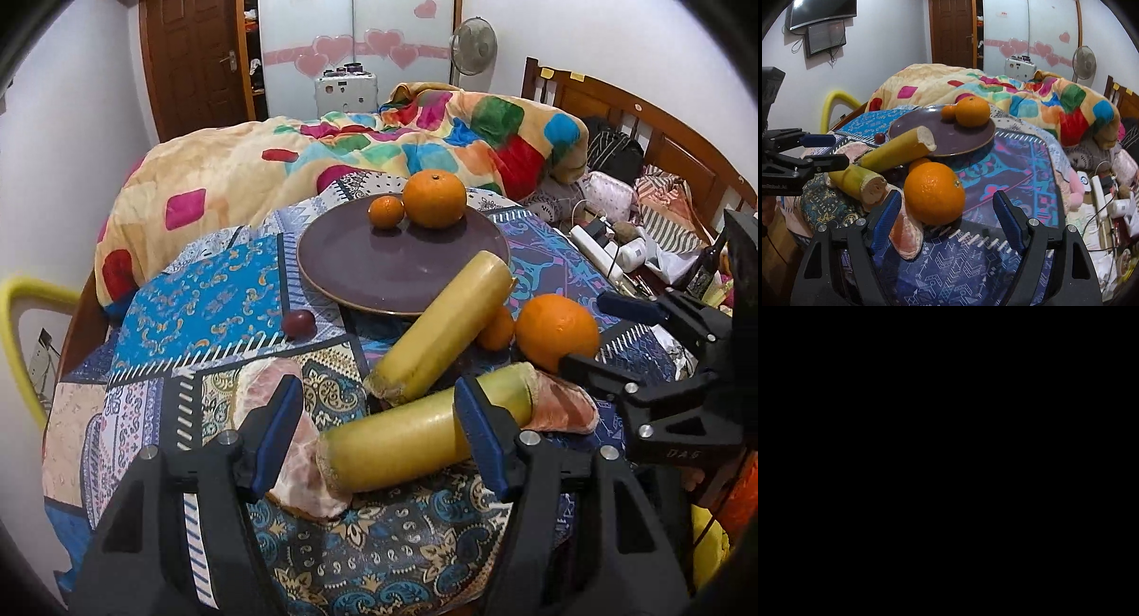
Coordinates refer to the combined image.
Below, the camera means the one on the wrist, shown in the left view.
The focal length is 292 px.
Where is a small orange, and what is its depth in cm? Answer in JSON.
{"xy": [386, 212], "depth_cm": 28.1}
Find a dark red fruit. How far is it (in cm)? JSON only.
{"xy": [299, 323], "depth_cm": 20.6}
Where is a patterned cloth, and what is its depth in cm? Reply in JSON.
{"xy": [199, 294], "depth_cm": 24.6}
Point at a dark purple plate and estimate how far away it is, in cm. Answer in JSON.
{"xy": [360, 266], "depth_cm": 25.8}
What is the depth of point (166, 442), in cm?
14.6
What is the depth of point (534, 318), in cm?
16.3
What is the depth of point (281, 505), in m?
0.120
